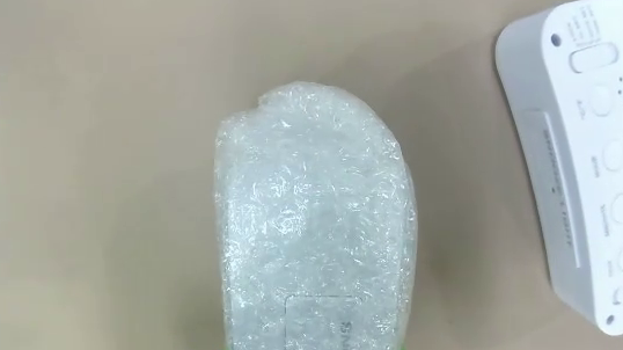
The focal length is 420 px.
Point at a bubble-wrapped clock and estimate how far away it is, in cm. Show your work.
Position in the image: (317, 245)
Endpoints: (222, 292), (413, 279)
Size in the image = sqrt((413 - 222)**2 + (292 - 279)**2) = 191 px
Actual size ~ 5.1 cm
Depth = focal length * actual size / size in the image = 420 * 5.1 / 191 = 11.2 cm
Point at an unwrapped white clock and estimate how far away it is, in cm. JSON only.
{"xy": [595, 152], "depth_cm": 11.8}
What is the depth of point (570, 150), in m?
0.120
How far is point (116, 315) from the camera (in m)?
0.205
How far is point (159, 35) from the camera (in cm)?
16.7
